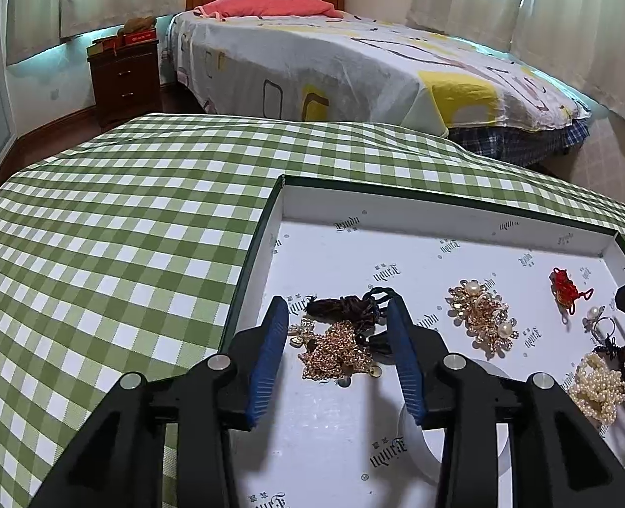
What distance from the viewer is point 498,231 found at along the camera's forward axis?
0.20 m

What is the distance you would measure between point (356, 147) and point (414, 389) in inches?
10.39

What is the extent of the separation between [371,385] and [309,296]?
61mm

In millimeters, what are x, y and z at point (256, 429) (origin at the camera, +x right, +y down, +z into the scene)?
(-26, 79, 119)

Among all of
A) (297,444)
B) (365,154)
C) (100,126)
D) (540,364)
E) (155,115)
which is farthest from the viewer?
(100,126)

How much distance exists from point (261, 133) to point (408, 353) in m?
0.28

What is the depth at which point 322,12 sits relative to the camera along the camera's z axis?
1.54 m

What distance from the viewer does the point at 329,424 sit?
12.2 cm

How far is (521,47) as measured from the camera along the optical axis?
1.05 m

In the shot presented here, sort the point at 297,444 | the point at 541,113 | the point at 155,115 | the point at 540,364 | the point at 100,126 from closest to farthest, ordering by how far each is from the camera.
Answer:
1. the point at 297,444
2. the point at 540,364
3. the point at 155,115
4. the point at 541,113
5. the point at 100,126

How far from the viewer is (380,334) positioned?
0.15 m

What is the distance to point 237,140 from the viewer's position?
0.940 feet

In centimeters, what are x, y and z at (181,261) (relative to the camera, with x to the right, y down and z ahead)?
(-8.5, 0.6, 18.3)

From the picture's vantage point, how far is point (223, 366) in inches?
3.02

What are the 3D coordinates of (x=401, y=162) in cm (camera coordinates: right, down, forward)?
(8.8, -9.0, 28.1)

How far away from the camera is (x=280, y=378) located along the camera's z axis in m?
0.14

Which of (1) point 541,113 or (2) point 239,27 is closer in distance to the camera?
(1) point 541,113

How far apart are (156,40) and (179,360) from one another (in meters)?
1.94

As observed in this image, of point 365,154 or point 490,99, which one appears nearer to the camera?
point 365,154

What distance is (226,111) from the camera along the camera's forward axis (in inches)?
36.72

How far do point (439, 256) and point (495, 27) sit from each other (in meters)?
1.76

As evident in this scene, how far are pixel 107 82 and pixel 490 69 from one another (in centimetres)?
193.5

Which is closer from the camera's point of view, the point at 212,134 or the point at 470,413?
the point at 470,413
